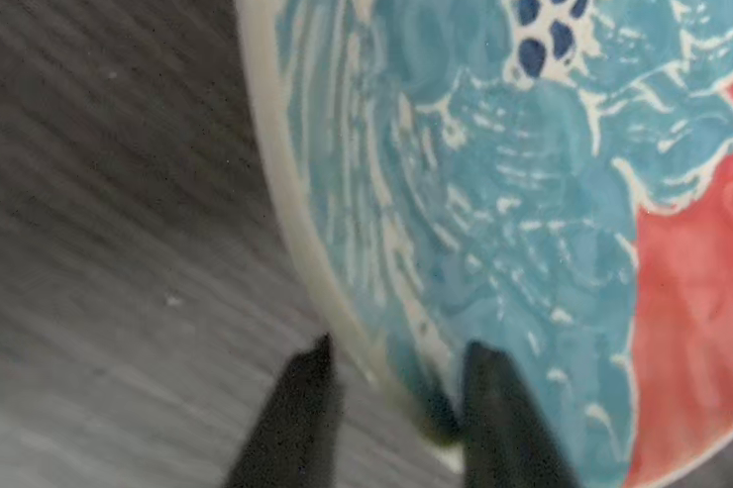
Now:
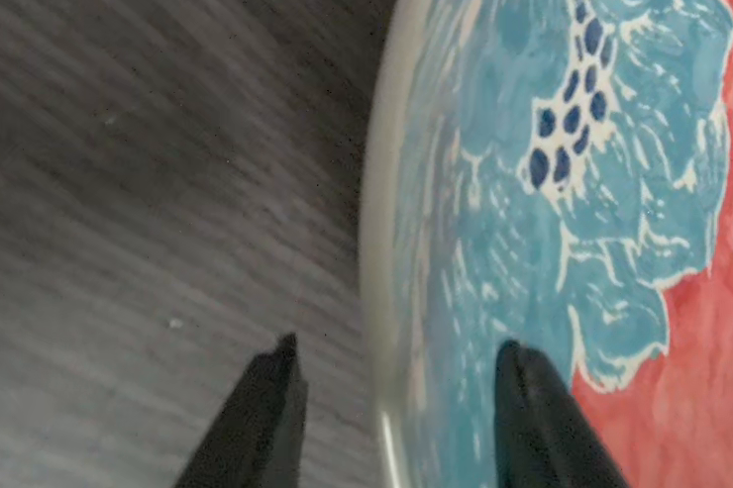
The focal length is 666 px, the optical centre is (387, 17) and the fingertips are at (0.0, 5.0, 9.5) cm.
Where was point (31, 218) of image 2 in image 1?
[23, 174]
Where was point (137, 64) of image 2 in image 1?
[145, 16]
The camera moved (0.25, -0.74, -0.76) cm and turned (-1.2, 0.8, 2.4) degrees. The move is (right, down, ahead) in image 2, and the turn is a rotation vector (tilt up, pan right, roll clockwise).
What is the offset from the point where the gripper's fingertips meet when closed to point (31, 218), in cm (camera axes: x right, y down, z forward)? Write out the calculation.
In image 1: (23, 174)
Lens distortion: small, but non-square pixels can throw off triangulation
Depth ≈ 9.7 cm
Right of the camera = (x − centre x) × depth / focal length = (31 − 387) × 9.7 / 666 = -5.2 cm
Down from the camera = (y − centre y) × depth / focal length = (218 − 17) × 9.7 / 666 = 2.9 cm
From the fingertips = (right, down, depth) − fingertips = (-5.2, 2.9, 9.7) − (0.0, 5.0, 9.5) = (-5.2, -2.1, 0.2) cm
Would the fingertips close on that exact spot? no
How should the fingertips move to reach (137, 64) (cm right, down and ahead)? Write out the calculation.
In image 1: (145, 16)
Lens distortion: small
With the camera's turn undone = (145, 16) rotated by (1.2, -0.8, -2.4) degrees = (134, 12)
Parallax in y = 12 − 64 = -52 px
Pixels from centre = 12 − 17 = -5 px
Depth = (focal length × move down − pixels from centre × move ahead) / parallax = (666 × (-0.74) − (-5) × (-0.76)) / (-52) = (-492.84 − 3.8) / (-52) = -496.64 / (-52) = 9.6 cm
Right of the camera = (x − centre x) × depth / focal length = (137 − 387) × 9.6 / 666 = -3.6 cm
Down from the camera = (y − centre y) × depth / focal length = (64 − 17) × 9.6 / 666 = 0.7 cm
From the fingertips = (right, down, depth) − fingertips = (-3.6, 0.7, 9.6) − (0.0, 5.0, 9.5) = (-3.6, -4.3, 0.1) cm
Would the fingertips close on that exact spot? no
